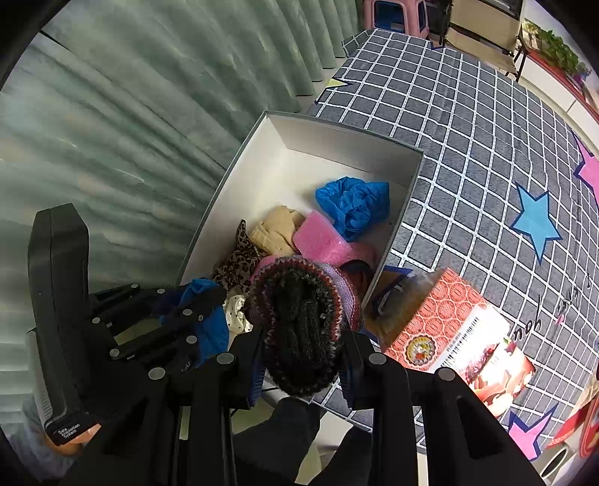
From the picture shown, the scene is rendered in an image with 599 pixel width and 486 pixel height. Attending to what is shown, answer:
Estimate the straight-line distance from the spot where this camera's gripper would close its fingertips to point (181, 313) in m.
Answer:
0.087

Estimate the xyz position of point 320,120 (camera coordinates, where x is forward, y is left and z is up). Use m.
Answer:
(0.236, -0.022, 0.158)

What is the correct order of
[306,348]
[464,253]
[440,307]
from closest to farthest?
[306,348] → [440,307] → [464,253]

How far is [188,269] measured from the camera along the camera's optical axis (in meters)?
0.261

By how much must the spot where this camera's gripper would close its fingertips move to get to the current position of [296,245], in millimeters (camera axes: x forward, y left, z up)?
(147, 7, 49)

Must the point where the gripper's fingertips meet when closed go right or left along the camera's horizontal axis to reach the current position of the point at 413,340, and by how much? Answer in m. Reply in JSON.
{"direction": "right", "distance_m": 0.074}

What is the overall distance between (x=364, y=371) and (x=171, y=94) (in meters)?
0.725

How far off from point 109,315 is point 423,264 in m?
0.335

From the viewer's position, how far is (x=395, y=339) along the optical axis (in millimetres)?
140

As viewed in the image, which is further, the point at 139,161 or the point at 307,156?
the point at 139,161

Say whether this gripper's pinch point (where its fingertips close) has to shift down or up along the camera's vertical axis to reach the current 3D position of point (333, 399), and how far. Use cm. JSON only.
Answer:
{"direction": "down", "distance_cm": 15.9}

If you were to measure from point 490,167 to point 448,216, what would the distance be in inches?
5.10

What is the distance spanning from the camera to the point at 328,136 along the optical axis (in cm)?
26.0

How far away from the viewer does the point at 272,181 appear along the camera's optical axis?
0.342 meters

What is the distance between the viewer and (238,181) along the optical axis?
0.916ft

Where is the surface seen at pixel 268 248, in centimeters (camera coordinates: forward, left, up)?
(29.3, 4.3, 0.8)

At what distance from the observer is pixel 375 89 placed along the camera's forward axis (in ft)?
1.045

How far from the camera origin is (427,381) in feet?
0.216

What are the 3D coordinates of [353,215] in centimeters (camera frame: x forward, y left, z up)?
(26.2, -6.0, 4.7)

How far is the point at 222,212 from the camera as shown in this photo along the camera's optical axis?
0.278 metres

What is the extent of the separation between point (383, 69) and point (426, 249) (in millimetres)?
358

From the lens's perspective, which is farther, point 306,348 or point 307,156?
point 307,156

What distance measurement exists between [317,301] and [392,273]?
21.9 cm

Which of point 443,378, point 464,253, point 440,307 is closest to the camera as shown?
point 443,378

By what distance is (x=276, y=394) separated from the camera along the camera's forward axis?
2.692 ft

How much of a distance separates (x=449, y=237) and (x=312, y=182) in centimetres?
21.0

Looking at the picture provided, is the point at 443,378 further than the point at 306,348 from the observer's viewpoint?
No
